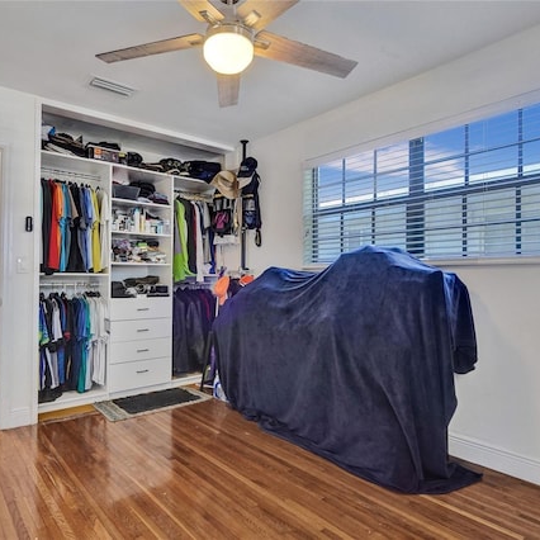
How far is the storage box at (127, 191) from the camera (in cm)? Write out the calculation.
Edge pixels: (112, 189), (139, 193)
True span ≈ 26.7 cm
Span in pixels = √((139 − 112)² + (193 − 189)²) = 27 px
Focal length ≈ 390 px
Depth = focal length × true span ÷ span in pixels = 390 × 26.7 ÷ 27 = 385.7 cm
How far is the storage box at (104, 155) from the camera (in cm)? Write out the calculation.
Edge pixels: (88, 151), (125, 158)
True span ≈ 33.5 cm
Span in pixels = √((125 − 88)² + (158 − 151)²) = 38 px
Depth = focal length × true span ÷ span in pixels = 390 × 33.5 ÷ 38 = 343.8 cm
